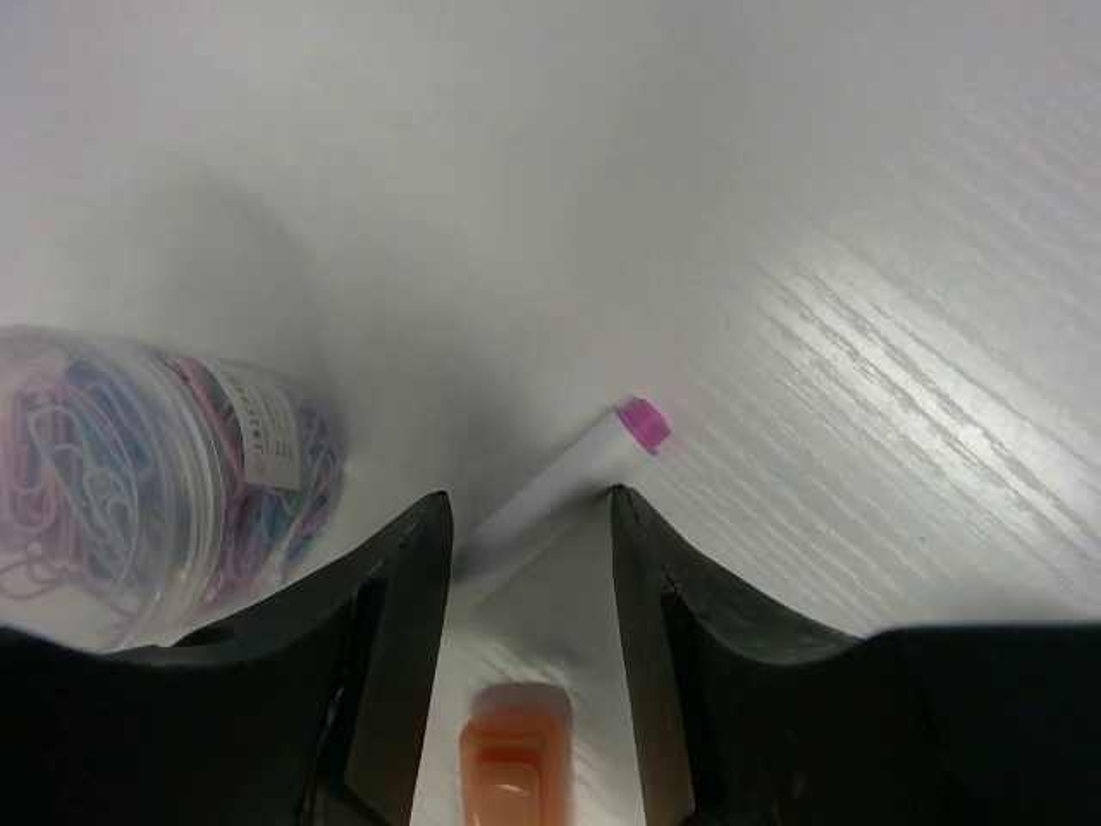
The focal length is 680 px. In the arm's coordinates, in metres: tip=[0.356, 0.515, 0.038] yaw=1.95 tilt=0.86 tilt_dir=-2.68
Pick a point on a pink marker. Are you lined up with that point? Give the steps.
Pink marker: pixel (613, 451)
Where the gripper would land if lowered vertically: (529, 505)
Error right in the image ≈ 0.019 m
Error up in the image ≈ 0.012 m
Image right, in the arm's axes = (cos(yaw), sin(yaw)) = (cos(1.95), sin(1.95)) = (-0.370, 0.929)
Image up, in the arm's axes = (-sin(yaw), cos(yaw)) = (-0.929, -0.370)
Move = error right * image right + error up * image up = 0.019 * (-0.370, 0.929) + 0.012 * (-0.929, -0.370) = (-0.018, 0.013) m
Target = tip + move = (0.356, 0.515) + (-0.018, 0.013) = (0.338, 0.528) m
Distance to move = sqrt((-0.018)^2 + 0.013^2) = 0.022 m
Lined up (within 0.02 m)? 0.022 >= 0.02, so no
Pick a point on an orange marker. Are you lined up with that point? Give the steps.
Orange marker: pixel (513, 756)
Where the gripper would land if lowered vertically: (529, 505)
Error right in the image ≈ -0.004 m
Error up in the image ≈ -0.052 m
Image right, in the arm's axes = (cos(yaw), sin(yaw)) = (cos(1.95), sin(1.95)) = (-0.370, 0.929)
Image up, in the arm's axes = (-sin(yaw), cos(yaw)) = (-0.929, -0.370)
Move = error right * image right + error up * image up = -0.004 * (-0.370, 0.929) + (-0.052) * (-0.929, -0.370) = (0.050, 0.016) m
Target = tip + move = (0.356, 0.515) + (0.050, 0.016) = (0.406, 0.531) m
Distance to move = sqrt(0.050^2 + 0.016^2) = 0.052 m
Lined up (within 0.02 m)? 0.052 >= 0.02, so no
